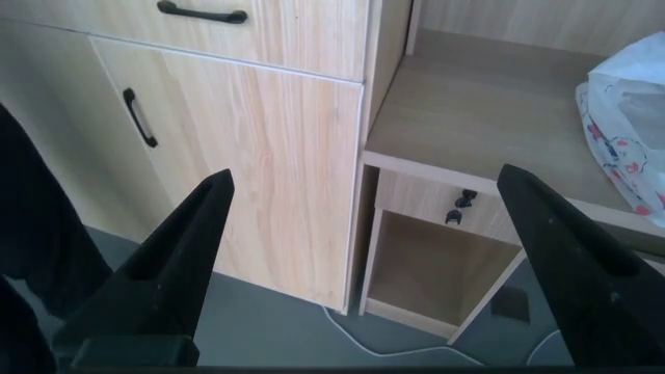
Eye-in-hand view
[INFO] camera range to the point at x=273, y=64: 45.8 centimeters.
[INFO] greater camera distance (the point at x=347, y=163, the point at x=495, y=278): The point at x=495, y=278.
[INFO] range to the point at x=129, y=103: 58.4 centimeters.
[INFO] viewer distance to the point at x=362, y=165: 55.2 centimeters.
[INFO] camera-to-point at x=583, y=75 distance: 66.1 centimeters.
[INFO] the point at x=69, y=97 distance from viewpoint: 65.7 centimeters.
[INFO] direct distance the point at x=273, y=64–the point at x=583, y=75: 61.1 centimeters.
